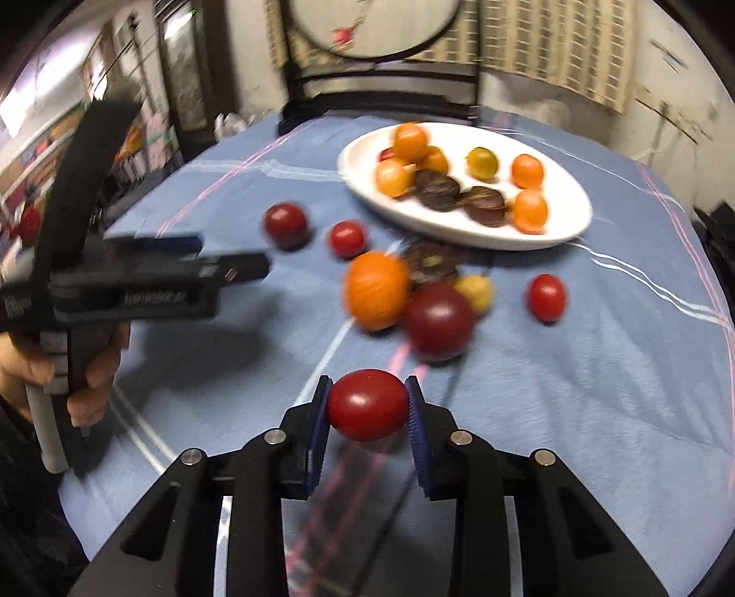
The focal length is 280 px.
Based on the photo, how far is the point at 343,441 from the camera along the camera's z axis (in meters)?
0.135

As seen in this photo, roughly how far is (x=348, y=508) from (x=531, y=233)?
0.242 meters

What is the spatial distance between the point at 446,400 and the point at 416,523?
0.068 metres

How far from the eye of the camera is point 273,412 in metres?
0.145

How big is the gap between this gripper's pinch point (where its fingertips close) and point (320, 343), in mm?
55

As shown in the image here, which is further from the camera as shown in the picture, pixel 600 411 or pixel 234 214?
pixel 234 214

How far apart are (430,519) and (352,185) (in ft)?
0.776

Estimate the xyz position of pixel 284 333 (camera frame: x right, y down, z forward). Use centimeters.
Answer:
(-5.5, 1.3, 17.8)

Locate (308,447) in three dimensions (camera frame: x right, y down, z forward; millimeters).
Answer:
(-17, 38, 72)

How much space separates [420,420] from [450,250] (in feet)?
0.445

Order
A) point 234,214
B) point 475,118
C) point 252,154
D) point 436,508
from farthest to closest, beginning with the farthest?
1. point 252,154
2. point 475,118
3. point 234,214
4. point 436,508

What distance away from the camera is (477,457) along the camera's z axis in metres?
0.064

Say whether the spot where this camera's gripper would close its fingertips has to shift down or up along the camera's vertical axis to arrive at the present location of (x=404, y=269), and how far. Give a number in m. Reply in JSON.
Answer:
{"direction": "up", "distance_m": 0.061}

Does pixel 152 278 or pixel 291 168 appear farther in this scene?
pixel 291 168

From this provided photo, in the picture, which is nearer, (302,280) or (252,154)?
(302,280)

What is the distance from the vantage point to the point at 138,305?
87 mm

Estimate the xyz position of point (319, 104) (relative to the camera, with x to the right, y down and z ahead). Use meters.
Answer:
(-0.096, -0.403, 0.434)

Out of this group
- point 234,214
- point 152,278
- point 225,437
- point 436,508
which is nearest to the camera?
point 152,278

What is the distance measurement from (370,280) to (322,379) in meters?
0.062

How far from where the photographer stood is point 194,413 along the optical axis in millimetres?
145

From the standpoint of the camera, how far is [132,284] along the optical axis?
0.275 feet

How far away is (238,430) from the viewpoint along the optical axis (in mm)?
139

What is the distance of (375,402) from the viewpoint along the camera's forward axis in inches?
3.85

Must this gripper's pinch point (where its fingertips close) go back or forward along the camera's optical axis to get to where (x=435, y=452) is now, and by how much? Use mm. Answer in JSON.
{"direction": "back", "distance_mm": 59}

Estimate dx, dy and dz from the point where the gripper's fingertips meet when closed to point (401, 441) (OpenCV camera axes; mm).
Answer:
(16, 29, 4)

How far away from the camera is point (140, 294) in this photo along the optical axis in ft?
0.288

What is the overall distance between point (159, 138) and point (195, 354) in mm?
1921
